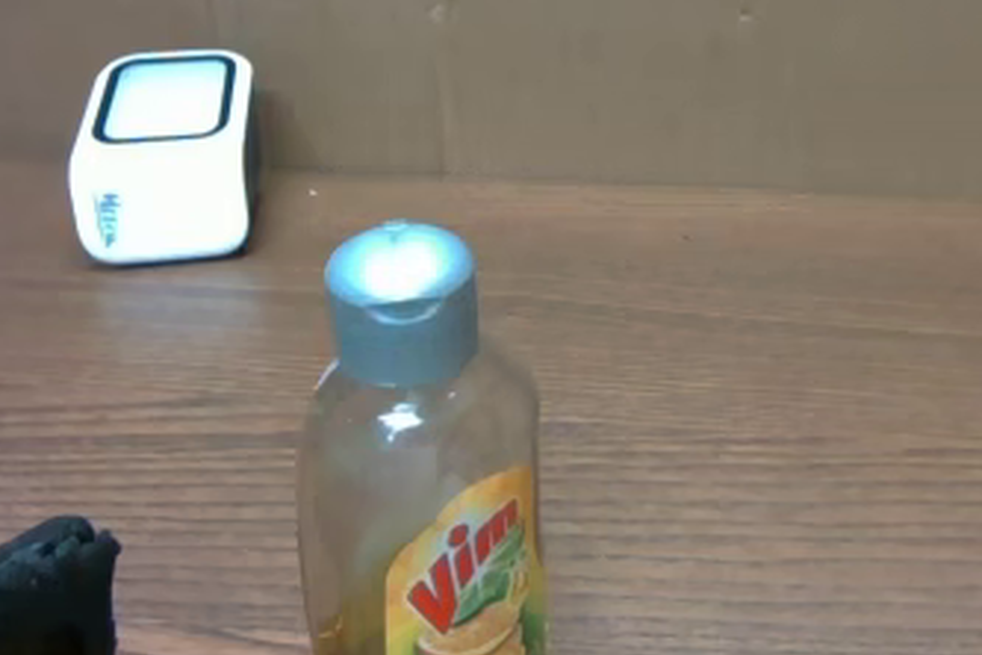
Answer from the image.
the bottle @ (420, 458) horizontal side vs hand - left
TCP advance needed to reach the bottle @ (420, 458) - 92 millimetres
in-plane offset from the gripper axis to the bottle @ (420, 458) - 42 millimetres left, then 60 millimetres down
